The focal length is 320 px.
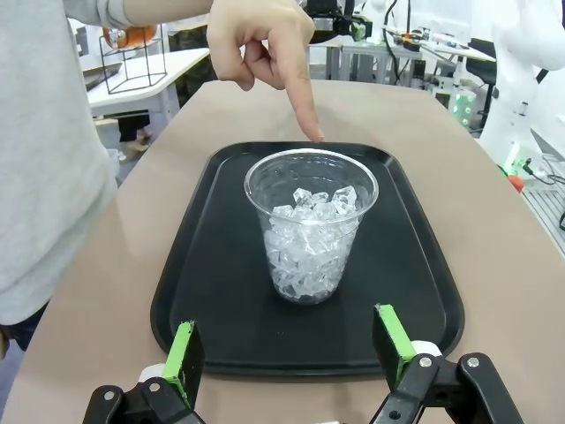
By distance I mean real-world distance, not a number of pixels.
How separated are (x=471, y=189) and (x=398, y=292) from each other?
0.235 m

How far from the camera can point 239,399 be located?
209 mm

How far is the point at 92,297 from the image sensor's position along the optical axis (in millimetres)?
268

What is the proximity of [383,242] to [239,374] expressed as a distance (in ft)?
0.648

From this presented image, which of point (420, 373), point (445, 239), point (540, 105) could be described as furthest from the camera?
point (540, 105)

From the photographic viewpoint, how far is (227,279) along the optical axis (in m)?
0.289

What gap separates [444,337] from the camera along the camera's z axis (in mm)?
241

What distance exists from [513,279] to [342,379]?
0.224 meters

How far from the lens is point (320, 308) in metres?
0.266

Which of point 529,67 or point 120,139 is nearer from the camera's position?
point 529,67

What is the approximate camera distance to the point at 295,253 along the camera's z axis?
0.219 m

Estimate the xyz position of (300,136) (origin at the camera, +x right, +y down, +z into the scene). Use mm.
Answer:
(15, -150, 493)

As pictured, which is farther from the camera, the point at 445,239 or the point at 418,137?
the point at 418,137

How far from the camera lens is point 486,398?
0.245 ft

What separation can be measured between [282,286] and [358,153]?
27.2 centimetres

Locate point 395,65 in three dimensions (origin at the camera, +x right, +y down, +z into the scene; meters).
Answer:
(0.715, -1.124, 1.894)

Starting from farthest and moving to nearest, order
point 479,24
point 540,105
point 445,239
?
point 479,24 > point 540,105 > point 445,239

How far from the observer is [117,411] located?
3.09 inches

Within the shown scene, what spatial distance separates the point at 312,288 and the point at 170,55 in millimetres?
1163

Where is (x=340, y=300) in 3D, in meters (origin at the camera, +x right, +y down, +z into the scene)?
(0.043, 0.061, 0.272)

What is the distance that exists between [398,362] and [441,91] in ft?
8.287

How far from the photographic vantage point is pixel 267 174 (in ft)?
0.761

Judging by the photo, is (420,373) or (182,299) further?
(182,299)
